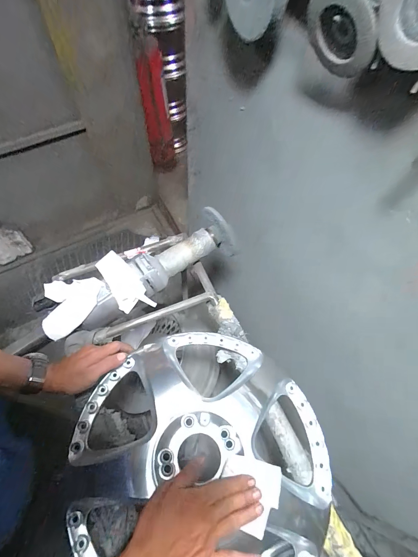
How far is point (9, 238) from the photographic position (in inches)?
48.37

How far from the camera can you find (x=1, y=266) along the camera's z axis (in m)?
1.30

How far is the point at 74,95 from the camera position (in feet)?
3.49

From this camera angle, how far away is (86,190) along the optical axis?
1375 millimetres

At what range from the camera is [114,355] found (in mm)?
479

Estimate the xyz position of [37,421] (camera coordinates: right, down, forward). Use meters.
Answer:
(-0.348, 0.290, 0.507)

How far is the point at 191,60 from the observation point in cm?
72.5

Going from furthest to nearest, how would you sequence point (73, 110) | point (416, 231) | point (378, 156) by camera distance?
1. point (73, 110)
2. point (416, 231)
3. point (378, 156)

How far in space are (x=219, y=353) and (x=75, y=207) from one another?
4.040ft

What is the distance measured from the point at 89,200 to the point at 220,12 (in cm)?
112.1

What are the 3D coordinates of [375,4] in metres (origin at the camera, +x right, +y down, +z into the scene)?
(0.168, -0.279, 0.298)

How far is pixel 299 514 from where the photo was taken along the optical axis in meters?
0.52

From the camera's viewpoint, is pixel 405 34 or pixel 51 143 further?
pixel 51 143

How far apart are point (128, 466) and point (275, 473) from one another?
22.9cm

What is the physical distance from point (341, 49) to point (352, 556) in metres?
0.72

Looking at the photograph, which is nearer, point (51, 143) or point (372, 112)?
point (372, 112)

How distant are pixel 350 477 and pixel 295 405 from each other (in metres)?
0.52

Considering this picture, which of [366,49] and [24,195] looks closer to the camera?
[366,49]

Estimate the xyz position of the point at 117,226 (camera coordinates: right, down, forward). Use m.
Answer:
(-0.528, -0.289, 1.513)

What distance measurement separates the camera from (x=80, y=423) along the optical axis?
44.2cm

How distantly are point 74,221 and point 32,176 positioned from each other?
26.7 cm

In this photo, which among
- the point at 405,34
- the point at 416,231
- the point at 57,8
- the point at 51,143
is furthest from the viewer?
the point at 51,143

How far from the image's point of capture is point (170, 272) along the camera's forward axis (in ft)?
2.00
